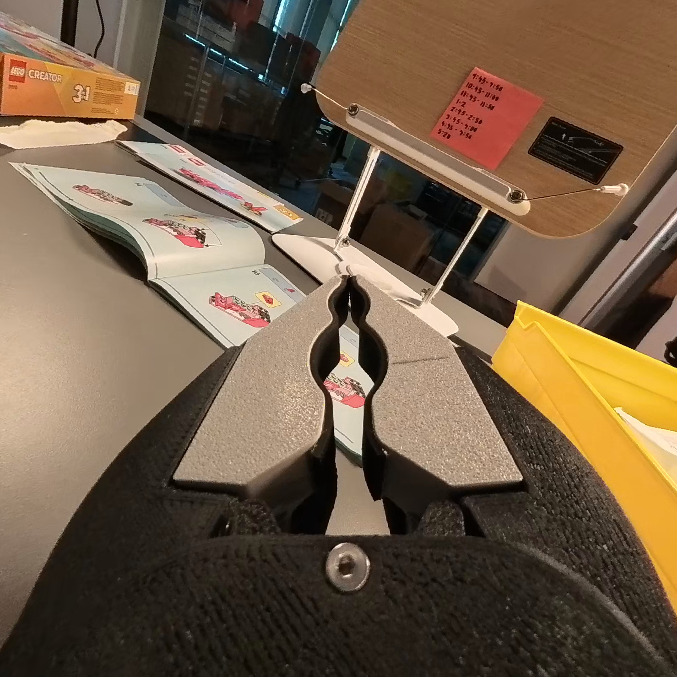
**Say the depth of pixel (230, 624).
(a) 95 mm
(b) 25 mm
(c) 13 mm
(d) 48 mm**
d

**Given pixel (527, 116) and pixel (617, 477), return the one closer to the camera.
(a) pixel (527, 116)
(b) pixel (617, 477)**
b

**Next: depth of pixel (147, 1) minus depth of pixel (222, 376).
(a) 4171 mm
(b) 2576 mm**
b

